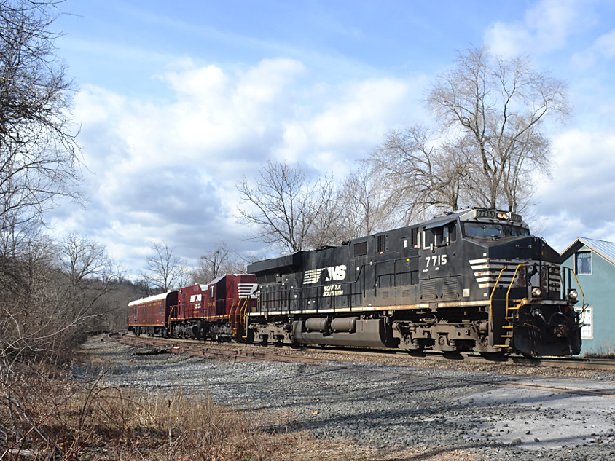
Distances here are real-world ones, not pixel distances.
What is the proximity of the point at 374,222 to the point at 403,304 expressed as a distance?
556 inches

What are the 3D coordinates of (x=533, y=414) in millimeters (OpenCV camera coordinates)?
(2847, 2320, 7075)

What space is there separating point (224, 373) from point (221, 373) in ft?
0.54

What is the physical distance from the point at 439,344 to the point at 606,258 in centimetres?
1663

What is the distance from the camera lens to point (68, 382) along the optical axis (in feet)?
17.8

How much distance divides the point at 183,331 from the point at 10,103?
2769cm

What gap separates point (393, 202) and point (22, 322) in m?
20.6

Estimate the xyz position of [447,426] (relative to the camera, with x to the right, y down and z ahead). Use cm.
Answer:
(168, 235, 676)

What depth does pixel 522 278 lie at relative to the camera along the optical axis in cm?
1284

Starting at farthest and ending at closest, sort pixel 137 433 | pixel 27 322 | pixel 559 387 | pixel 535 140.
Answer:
pixel 535 140, pixel 27 322, pixel 559 387, pixel 137 433

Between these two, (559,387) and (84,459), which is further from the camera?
(559,387)

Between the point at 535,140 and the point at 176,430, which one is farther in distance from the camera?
the point at 535,140

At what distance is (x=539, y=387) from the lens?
30.1ft

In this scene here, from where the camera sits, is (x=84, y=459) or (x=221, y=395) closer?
(x=84, y=459)

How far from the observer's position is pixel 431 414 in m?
7.54

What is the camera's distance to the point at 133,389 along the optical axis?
9.13 meters

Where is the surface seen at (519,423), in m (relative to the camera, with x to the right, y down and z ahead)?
(2.50, 2.27, 6.62)

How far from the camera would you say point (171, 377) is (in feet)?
43.8

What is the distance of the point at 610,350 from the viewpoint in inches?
1010

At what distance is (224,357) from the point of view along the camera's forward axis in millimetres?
17744

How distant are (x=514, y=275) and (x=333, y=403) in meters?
5.99

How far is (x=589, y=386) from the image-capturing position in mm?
9216

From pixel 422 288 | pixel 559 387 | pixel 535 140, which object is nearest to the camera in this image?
pixel 559 387
